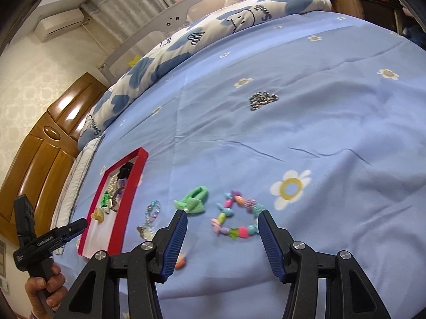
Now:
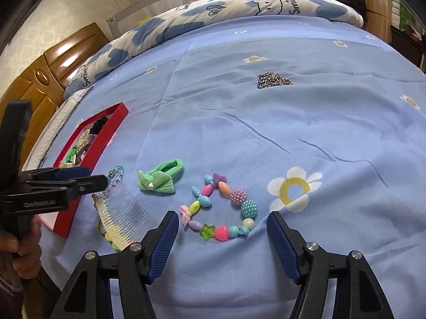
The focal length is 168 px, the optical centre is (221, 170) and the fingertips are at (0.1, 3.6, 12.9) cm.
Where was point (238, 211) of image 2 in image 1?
[252, 214]
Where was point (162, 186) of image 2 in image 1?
[194, 208]
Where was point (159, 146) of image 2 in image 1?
[185, 179]
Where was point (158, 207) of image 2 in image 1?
[195, 224]
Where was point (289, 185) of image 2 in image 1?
[286, 185]
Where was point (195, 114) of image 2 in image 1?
[206, 146]
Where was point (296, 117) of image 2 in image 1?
[285, 129]
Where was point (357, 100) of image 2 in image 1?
[336, 94]
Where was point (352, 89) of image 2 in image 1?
[329, 86]
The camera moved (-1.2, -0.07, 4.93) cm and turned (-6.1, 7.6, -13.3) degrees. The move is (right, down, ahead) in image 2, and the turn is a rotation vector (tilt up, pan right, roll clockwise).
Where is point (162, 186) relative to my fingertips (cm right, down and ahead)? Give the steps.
Match in image 1: (194, 208)
Lens distortion: small
With the camera's turn undone = (194, 208) rotated by (6.1, -7.6, 13.3) degrees = (165, 181)
Shift in y = 181 - 186 = -5 px, too small to triangulate
Depth ~ 15.4 cm
Right of the camera ~ -5.7 cm
Down from the camera ~ 1.6 cm
Offset = (right, down, depth) - fingertips = (-5.7, 1.6, 15.4) - (0.1, 3.6, 12.9) = (-5.8, -2.0, 2.5) cm
Would the fingertips close on that exact spot? no
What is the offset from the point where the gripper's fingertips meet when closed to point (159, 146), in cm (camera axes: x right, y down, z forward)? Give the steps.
Match in image 1: (185, 179)
Lens distortion: small
With the camera's turn undone = (185, 179) rotated by (6.1, -7.6, 13.3) degrees = (162, 150)
Shift in y = 150 - 146 = 4 px, too small to triangulate
Depth ~ 20.6 cm
Right of the camera ~ -8.0 cm
Down from the camera ~ -3.1 cm
Offset = (right, down, depth) - fingertips = (-8.0, -3.1, 20.6) - (0.1, 3.6, 12.9) = (-8.1, -6.7, 7.7) cm
Would the fingertips close on that exact spot? no
